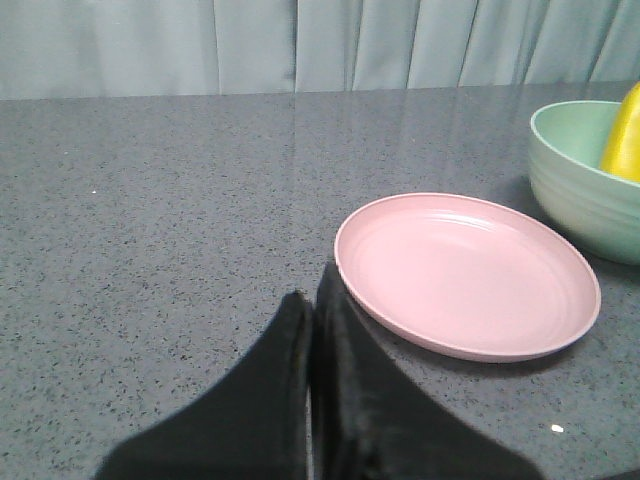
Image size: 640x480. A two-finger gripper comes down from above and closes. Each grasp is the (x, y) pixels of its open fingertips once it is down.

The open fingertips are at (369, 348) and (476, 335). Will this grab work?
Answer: No

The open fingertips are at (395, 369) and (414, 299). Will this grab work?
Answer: Yes

